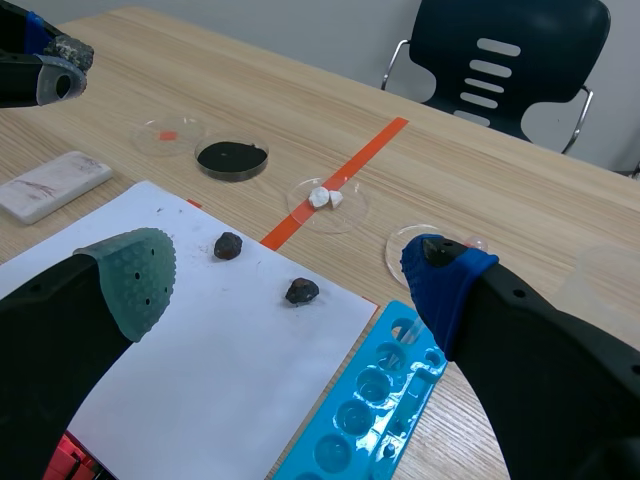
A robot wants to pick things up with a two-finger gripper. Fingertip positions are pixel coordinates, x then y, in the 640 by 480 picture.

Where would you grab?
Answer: [[298, 209], [354, 197]]

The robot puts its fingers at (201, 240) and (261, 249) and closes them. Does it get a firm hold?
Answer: Yes

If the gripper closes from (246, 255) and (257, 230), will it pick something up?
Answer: No

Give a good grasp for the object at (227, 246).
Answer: [[204, 253], [254, 245]]

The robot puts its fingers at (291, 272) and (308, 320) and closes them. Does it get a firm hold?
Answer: Yes

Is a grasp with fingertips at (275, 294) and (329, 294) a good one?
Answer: Yes

